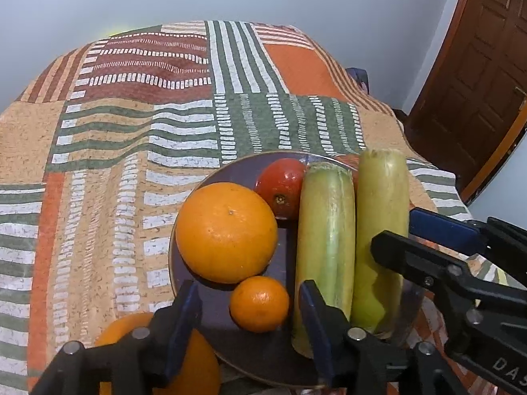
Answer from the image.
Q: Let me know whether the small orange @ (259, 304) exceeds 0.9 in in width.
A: yes
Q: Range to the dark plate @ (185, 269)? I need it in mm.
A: 154 mm
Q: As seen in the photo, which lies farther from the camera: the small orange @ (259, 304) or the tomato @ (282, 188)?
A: the tomato
